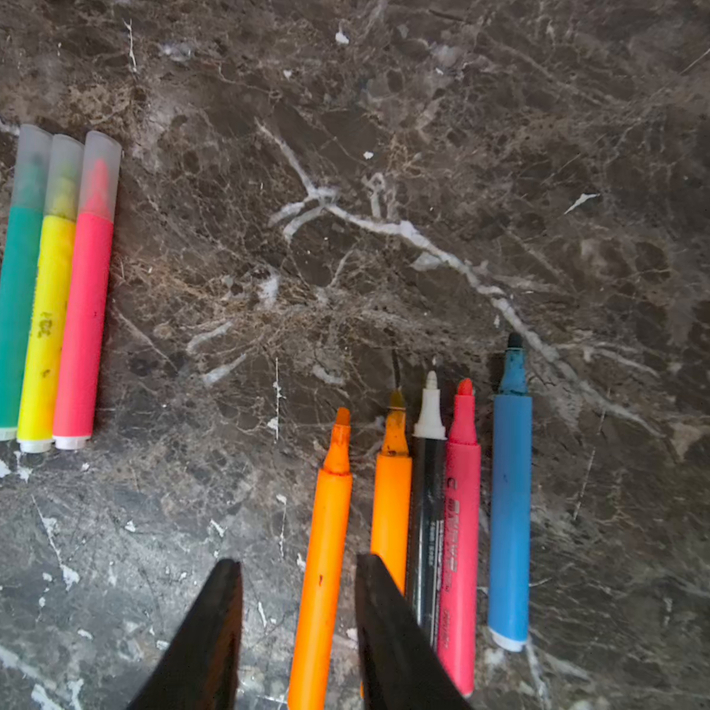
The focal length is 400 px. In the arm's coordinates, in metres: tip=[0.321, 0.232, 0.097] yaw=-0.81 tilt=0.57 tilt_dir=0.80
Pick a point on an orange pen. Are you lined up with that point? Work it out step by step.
Orange pen: pixel (332, 486)
Where the gripper would land: (304, 493)
Error right in the image ≈ 0.012 m
Error up in the image ≈ 0.005 m
Image right, in the arm's axes = (cos(yaw), sin(yaw)) = (cos(-0.81), sin(-0.81)) = (0.689, -0.724)
Image up, in the arm's axes = (-sin(yaw), cos(yaw)) = (0.724, 0.689)
Move = error right * image right + error up * image up = 0.012 * (0.689, -0.724) + 0.005 * (0.724, 0.689) = (0.012, -0.005) m
Target = tip + move = (0.321, 0.232) + (0.012, -0.005) = (0.333, 0.227) m
Distance to move = sqrt(0.012^2 + (-0.005)^2) = 0.013 m
Lined up (within 0.02 m)? 0.013 < 0.02, so yes
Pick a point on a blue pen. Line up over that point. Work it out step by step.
Blue pen: pixel (510, 511)
Where the gripper would land: (304, 493)
Error right in the image ≈ 0.086 m
Error up in the image ≈ -0.003 m
Image right, in the arm's axes = (cos(yaw), sin(yaw)) = (cos(-0.81), sin(-0.81)) = (0.689, -0.724)
Image up, in the arm's axes = (-sin(yaw), cos(yaw)) = (0.724, 0.689)
Move = error right * image right + error up * image up = 0.086 * (0.689, -0.724) + (-0.003) * (0.724, 0.689) = (0.057, -0.064) m
Target = tip + move = (0.321, 0.232) + (0.057, -0.064) = (0.378, 0.168) m
Distance to move = sqrt(0.057^2 + (-0.064)^2) = 0.086 m
Lined up to begin with (within 0.02 m)? 0.086 >= 0.02, so no
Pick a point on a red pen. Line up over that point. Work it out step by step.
Red pen: pixel (462, 449)
Where the gripper would land: (304, 493)
Error right in the image ≈ 0.067 m
Error up in the image ≈ 0.021 m
Image right, in the arm's axes = (cos(yaw), sin(yaw)) = (cos(-0.81), sin(-0.81)) = (0.689, -0.724)
Image up, in the arm's axes = (-sin(yaw), cos(yaw)) = (0.724, 0.689)
Move = error right * image right + error up * image up = 0.067 * (0.689, -0.724) + 0.021 * (0.724, 0.689) = (0.061, -0.034) m
Target = tip + move = (0.321, 0.232) + (0.061, -0.034) = (0.382, 0.198) m
Distance to move = sqrt(0.061^2 + (-0.034)^2) = 0.070 m
Lined up to begin with (within 0.02 m)? 0.070 >= 0.02, so no
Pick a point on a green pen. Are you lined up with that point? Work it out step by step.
Green pen: pixel (33, 154)
Where the gripper would land: (304, 493)
Error right in the image ≈ -0.124 m
Error up in the image ≈ 0.142 m
Image right, in the arm's axes = (cos(yaw), sin(yaw)) = (cos(-0.81), sin(-0.81)) = (0.689, -0.724)
Image up, in the arm's axes = (-sin(yaw), cos(yaw)) = (0.724, 0.689)
Move = error right * image right + error up * image up = -0.124 * (0.689, -0.724) + 0.142 * (0.724, 0.689) = (0.017, 0.188) m
Target = tip + move = (0.321, 0.232) + (0.017, 0.188) = (0.338, 0.420) m
Distance to move = sqrt(0.017^2 + 0.188^2) = 0.189 m
Lined up (within 0.02 m)? 0.189 >= 0.02, so no
